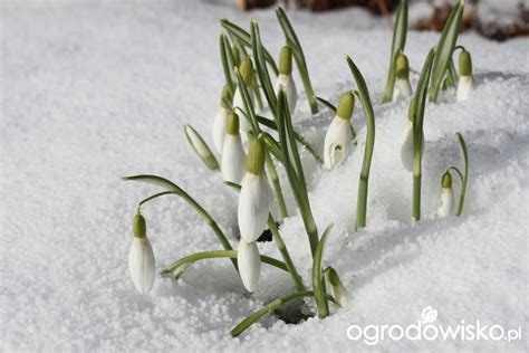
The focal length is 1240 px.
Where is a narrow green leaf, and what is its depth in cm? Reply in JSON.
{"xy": [297, 57], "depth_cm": 45.4}
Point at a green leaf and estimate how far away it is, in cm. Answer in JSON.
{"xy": [367, 146], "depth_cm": 39.2}
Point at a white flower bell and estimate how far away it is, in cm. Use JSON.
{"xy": [253, 194], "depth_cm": 34.7}
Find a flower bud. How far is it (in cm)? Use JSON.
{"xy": [141, 257], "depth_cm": 37.1}
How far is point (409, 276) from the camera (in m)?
0.39
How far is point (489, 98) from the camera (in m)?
0.46
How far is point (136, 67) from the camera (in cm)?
61.0
